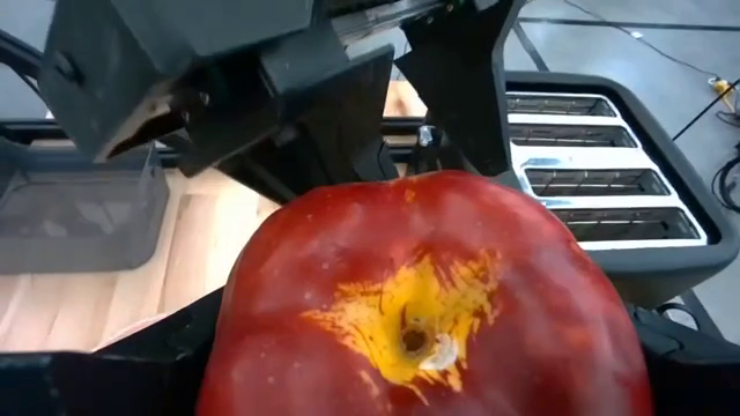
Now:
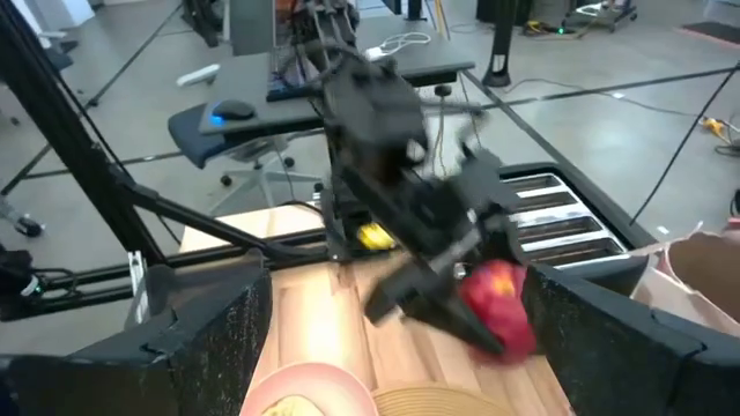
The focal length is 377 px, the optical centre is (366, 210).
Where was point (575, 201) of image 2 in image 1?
[632, 144]
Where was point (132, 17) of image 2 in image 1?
out of view
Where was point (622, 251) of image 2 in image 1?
[697, 233]
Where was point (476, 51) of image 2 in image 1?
out of view
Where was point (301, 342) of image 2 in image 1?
[197, 278]
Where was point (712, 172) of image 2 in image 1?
[706, 138]
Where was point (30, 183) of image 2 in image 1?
out of view
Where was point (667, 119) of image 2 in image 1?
[679, 72]
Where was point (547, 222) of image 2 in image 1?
[588, 168]
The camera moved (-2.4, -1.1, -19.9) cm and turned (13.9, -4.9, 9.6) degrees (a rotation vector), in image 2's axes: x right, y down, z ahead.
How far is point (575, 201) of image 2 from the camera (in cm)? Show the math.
Match in image 1: (632, 144)
Lens distortion: small
With the camera's turn undone = (632, 144) rotated by (-13.9, 4.9, -9.6) degrees = (667, 187)
Shift in x = 667 − 575 = 92 px
Pixels from centre = 667 − 366 = 301 px
Depth = (focal length × move right − pixels from centre × move ahead) / shift = (377 × (-2.4) − 301 × (-19.9)) / 92 = (-904.8 − (-5989.9)) / 92 = 5085.1 / 92 = 55.3 cm
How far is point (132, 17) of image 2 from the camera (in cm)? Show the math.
Match in image 1: out of view, so can't triangulate
Estimated depth ≈ 514.4 cm
